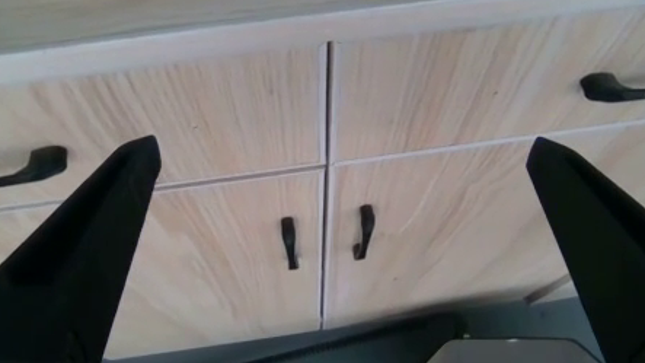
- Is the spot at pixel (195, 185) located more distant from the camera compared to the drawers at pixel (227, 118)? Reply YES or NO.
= YES
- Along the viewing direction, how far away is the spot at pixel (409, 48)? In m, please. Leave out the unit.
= 0.246
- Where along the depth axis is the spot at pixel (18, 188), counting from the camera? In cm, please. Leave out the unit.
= 31.8
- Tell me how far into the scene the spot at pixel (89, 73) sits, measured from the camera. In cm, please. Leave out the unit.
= 23.0
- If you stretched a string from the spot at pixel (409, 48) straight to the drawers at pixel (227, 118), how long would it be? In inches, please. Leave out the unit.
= 4.3
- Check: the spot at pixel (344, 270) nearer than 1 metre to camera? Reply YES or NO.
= YES
